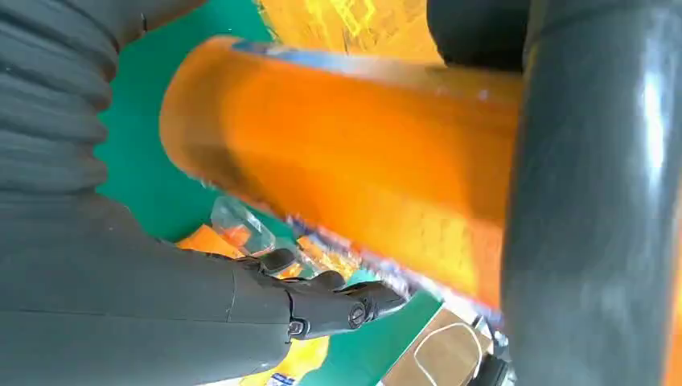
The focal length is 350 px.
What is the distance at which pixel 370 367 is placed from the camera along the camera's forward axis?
67.4 centimetres

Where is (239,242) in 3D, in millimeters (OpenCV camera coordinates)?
(-86, 39, 292)

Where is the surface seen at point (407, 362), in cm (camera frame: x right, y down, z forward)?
(14.1, 35.7, 74.2)

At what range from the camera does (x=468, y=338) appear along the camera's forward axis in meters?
0.738

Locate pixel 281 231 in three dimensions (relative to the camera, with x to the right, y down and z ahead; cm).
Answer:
(-6.5, 3.8, 37.7)

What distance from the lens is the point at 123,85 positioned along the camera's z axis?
0.763 feet

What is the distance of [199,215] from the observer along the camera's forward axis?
0.308 metres

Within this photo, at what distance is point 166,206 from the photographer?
28.5 cm

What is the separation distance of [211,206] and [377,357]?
513mm

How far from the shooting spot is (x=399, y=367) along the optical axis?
74.2 cm

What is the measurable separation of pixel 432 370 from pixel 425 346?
4.9 cm

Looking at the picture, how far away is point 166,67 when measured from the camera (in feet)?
0.805

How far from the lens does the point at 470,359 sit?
2.342 ft

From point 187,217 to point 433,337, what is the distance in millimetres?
638

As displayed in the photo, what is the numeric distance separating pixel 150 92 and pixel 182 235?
124mm

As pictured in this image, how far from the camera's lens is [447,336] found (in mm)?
751

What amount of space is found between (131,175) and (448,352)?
0.700 meters
